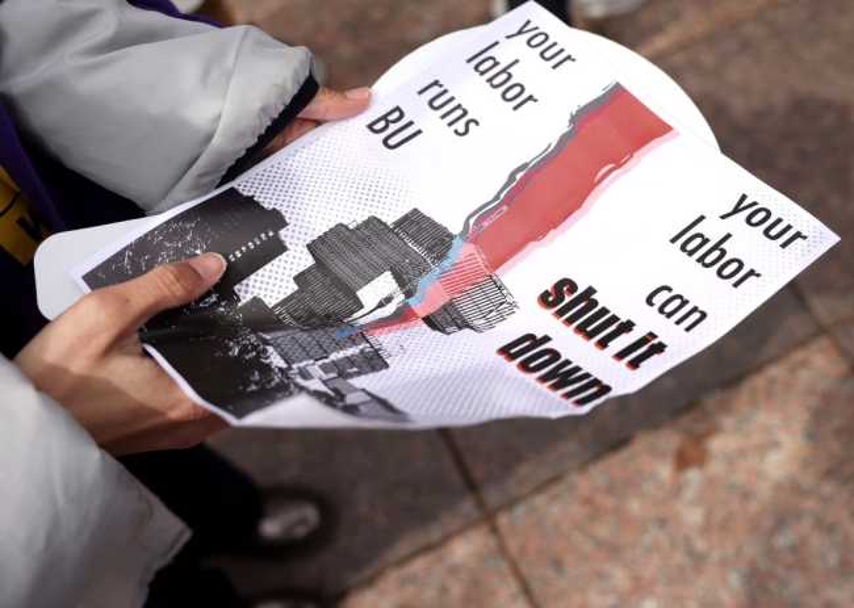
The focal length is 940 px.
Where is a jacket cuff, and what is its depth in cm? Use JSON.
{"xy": [273, 128], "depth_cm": 51.7}
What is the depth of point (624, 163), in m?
0.531
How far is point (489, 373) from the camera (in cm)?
49.6
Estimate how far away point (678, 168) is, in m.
0.526
